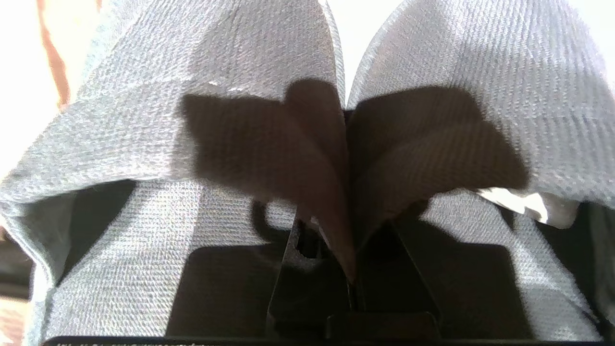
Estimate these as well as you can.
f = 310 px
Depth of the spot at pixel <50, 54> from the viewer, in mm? I'd estimate 457mm.
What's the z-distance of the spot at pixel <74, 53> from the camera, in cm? Close to 45.1cm.
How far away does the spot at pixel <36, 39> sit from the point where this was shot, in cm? 45.2cm.
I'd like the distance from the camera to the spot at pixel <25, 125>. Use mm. About 501mm.
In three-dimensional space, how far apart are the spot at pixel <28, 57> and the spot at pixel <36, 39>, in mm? About 33mm.
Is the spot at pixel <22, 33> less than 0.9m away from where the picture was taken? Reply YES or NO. YES
